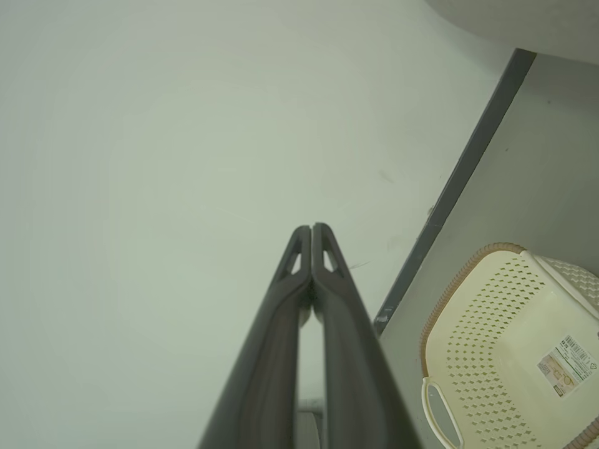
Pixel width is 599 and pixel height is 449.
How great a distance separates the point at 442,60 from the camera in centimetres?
51.5

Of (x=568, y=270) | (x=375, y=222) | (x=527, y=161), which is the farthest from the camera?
(x=375, y=222)

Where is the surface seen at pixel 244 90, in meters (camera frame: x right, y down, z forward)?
(-0.090, -0.221, 0.502)

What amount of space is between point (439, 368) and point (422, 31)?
1.829 ft

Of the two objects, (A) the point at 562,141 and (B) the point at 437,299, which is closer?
(A) the point at 562,141

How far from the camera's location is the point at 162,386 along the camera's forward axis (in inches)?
39.38

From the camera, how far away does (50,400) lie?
962mm

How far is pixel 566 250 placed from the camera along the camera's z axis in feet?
1.515

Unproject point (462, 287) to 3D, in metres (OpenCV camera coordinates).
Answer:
(0.252, 0.098, 0.474)

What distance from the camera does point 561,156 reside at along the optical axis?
1.586ft

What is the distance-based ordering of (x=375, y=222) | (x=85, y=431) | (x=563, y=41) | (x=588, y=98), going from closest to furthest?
1. (x=563, y=41)
2. (x=588, y=98)
3. (x=375, y=222)
4. (x=85, y=431)

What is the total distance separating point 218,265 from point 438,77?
23.39 inches

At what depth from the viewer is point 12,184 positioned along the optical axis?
52.6cm

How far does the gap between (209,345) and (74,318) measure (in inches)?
14.08

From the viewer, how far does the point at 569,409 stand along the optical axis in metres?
0.417

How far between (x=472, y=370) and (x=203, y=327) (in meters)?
0.655

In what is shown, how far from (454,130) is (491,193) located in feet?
0.481

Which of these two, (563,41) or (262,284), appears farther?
(262,284)

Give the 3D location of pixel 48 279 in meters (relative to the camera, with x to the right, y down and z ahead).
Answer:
(-0.554, 0.121, 0.663)

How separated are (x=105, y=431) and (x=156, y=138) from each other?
125.2cm

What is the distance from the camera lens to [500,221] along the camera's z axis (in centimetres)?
58.7

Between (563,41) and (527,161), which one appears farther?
(527,161)

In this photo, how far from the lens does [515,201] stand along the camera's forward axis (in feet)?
1.833
